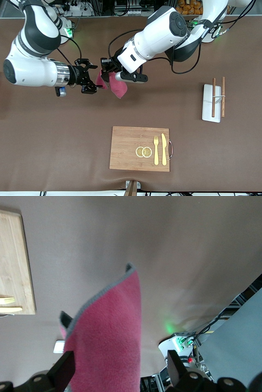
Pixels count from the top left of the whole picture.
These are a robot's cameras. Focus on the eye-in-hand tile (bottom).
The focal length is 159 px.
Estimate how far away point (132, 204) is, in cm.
35.9
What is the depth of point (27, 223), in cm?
34.1
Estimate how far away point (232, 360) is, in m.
0.642
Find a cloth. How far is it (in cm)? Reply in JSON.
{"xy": [110, 335], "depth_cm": 16.9}
